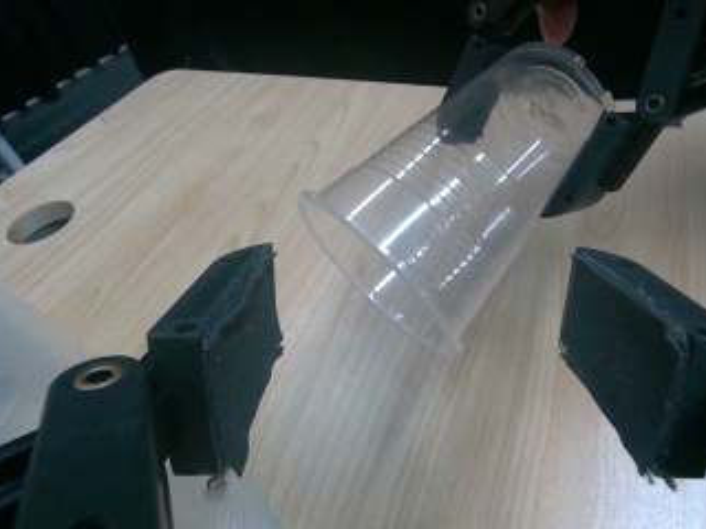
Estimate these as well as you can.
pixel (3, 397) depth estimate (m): 0.080
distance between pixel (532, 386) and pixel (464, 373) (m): 0.032
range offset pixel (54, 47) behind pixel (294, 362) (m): 1.801
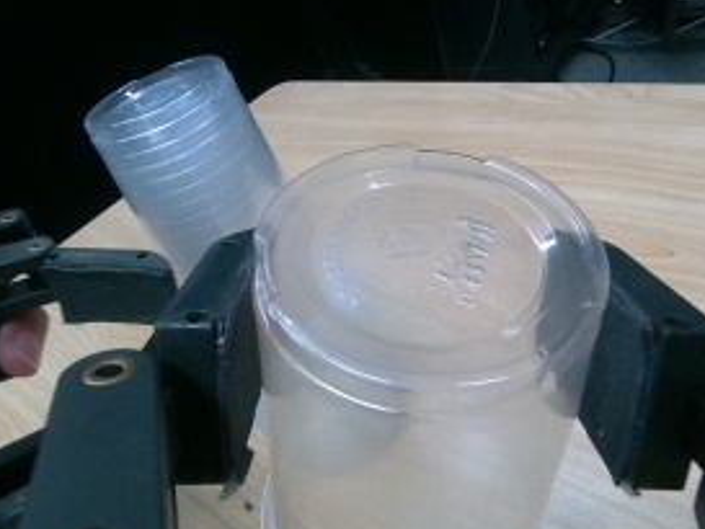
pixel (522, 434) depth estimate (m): 0.076
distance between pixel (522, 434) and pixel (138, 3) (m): 1.344
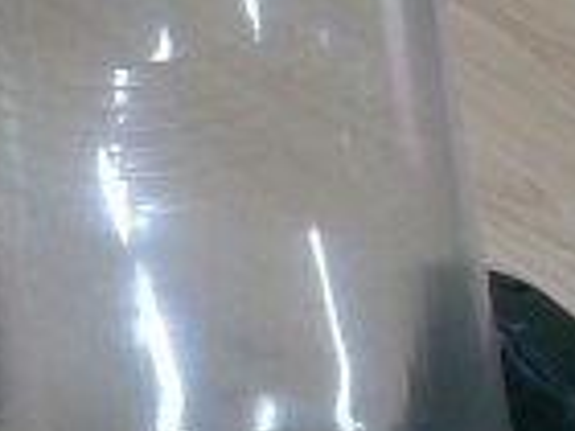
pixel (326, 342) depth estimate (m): 0.072
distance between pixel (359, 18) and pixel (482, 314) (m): 0.028
